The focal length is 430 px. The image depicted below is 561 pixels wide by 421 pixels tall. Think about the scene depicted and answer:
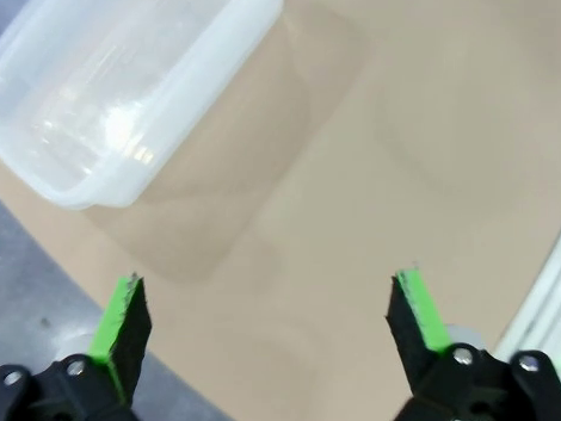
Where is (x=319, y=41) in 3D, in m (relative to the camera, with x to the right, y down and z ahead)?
(0.043, -0.184, 0.446)

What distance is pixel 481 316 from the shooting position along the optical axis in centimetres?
37.5

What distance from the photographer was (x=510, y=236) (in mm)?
386

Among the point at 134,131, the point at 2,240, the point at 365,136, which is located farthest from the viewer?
the point at 2,240

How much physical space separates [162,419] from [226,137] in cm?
112.2

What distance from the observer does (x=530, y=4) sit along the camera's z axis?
43.0cm

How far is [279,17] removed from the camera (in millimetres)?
457

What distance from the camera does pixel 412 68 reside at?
429mm

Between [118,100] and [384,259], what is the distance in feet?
1.064

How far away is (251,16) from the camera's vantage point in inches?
14.62

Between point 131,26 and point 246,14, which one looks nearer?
point 246,14

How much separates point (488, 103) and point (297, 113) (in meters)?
0.205

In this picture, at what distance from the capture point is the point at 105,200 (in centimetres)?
38.1

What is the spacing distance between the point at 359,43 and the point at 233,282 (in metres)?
0.284

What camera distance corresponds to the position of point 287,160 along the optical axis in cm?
42.4

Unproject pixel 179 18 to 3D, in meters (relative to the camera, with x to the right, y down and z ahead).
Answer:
(-0.115, -0.220, 0.453)

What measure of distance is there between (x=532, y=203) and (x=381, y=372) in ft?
0.745

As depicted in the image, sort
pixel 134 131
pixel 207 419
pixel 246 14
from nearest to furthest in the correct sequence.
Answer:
1. pixel 134 131
2. pixel 246 14
3. pixel 207 419

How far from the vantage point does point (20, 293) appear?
1364 mm

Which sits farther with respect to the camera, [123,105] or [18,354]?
[18,354]

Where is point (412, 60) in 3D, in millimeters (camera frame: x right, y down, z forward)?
(142, -161, 431)

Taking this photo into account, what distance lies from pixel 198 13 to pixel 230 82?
0.321ft

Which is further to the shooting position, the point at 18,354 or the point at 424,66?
the point at 18,354
